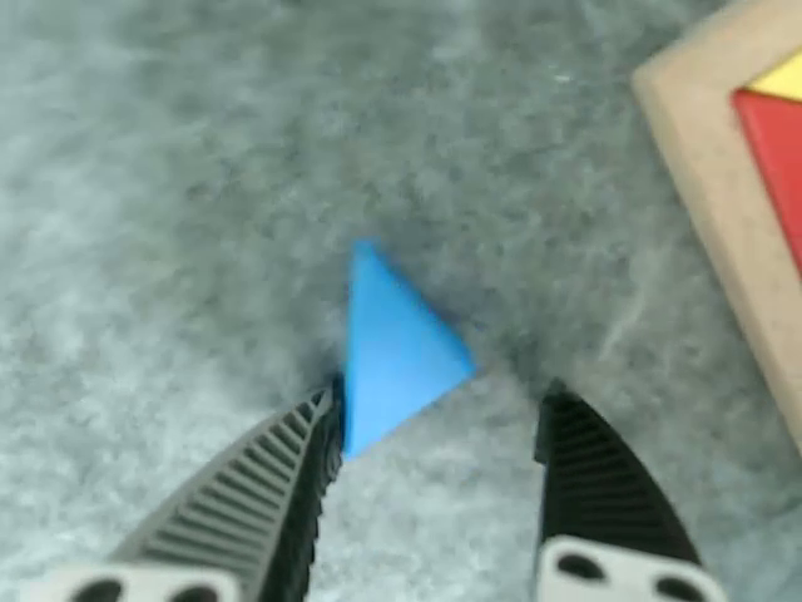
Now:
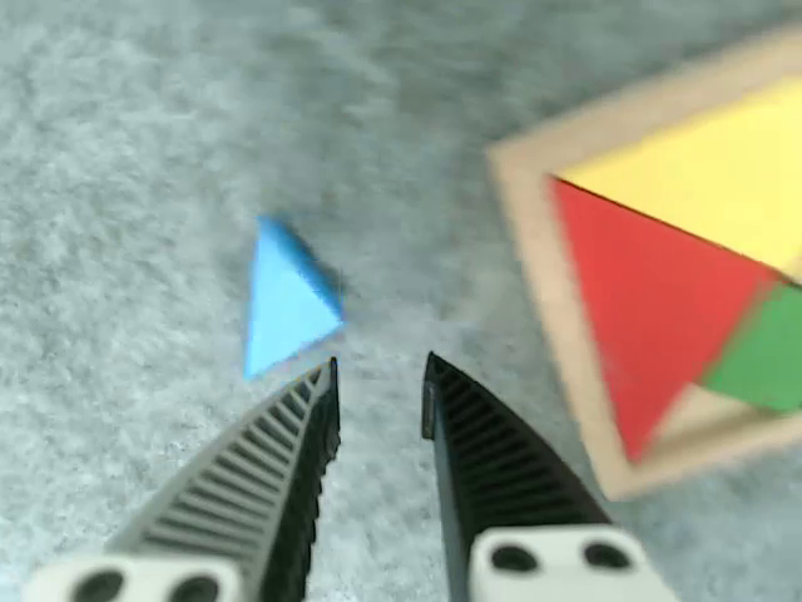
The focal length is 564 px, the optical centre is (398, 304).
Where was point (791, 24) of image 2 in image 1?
out of view
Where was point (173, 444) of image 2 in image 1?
hidden
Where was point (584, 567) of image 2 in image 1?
on the gripper
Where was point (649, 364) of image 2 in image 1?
out of view
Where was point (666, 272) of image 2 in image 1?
out of view
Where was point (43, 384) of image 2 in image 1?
[87, 514]
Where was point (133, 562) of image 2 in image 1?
on the gripper
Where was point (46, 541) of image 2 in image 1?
out of view
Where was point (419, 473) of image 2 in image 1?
hidden
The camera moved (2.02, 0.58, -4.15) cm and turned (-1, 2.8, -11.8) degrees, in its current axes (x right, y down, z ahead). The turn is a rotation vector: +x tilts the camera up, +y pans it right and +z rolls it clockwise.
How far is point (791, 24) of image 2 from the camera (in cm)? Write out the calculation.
Match in image 1: out of view, so can't triangulate
Estimated depth ≈ 12.7 cm
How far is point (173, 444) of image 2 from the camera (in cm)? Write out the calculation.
Match in image 1: hidden, so can't triangulate
Estimated depth ≈ 17.9 cm
